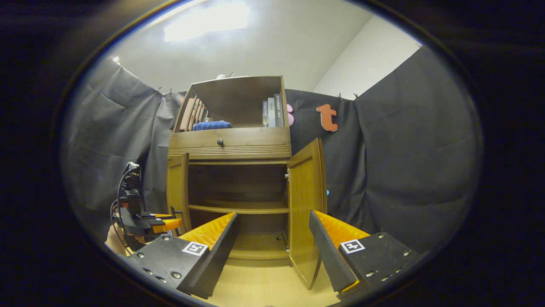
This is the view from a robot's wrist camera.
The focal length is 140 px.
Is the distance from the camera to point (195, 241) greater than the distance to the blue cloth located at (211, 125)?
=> No.
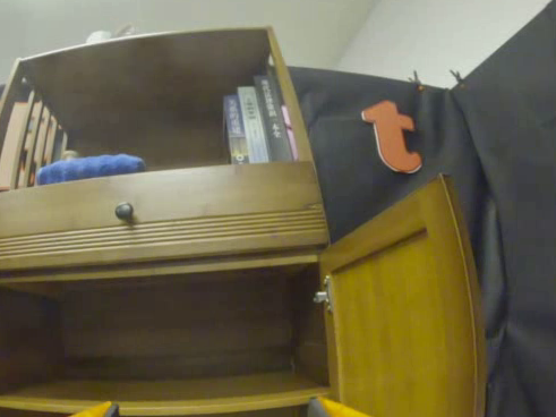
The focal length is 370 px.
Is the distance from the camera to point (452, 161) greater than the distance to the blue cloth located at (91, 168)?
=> Yes.
